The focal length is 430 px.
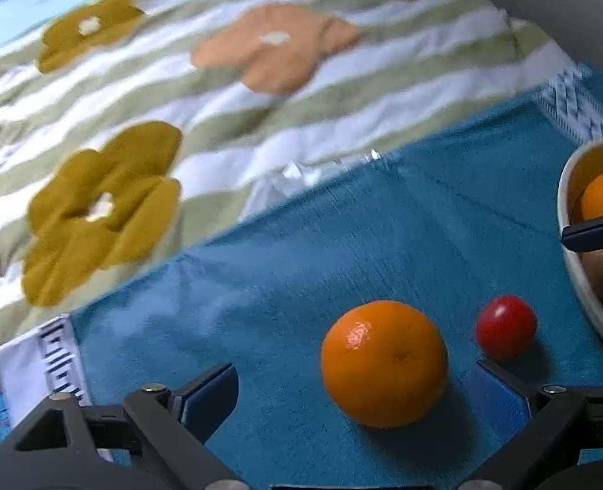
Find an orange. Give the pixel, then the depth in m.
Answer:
(385, 363), 0.167 m

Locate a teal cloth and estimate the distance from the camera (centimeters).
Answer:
(258, 285), 23.9 centimeters

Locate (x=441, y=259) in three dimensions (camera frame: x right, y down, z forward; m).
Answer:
(0.081, 0.008, 0.241)

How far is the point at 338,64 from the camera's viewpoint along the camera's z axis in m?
0.656

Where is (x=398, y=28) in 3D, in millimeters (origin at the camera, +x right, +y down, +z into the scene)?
(166, -402, 704)

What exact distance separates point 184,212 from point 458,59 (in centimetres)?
50.2

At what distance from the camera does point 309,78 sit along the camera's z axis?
64.2 centimetres

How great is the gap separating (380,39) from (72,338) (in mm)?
679

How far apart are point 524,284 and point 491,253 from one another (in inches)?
1.09

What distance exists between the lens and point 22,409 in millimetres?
203

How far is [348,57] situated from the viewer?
0.666 meters

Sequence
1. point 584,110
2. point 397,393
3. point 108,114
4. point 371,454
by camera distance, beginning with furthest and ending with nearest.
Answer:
point 108,114
point 584,110
point 371,454
point 397,393

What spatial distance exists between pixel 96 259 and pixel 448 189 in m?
0.419

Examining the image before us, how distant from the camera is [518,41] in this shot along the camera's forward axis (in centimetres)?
64.9

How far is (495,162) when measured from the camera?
0.917 ft

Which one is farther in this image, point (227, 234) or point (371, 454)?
point (227, 234)

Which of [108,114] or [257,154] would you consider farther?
[108,114]

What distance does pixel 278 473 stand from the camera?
0.185m

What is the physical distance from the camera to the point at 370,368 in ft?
0.548
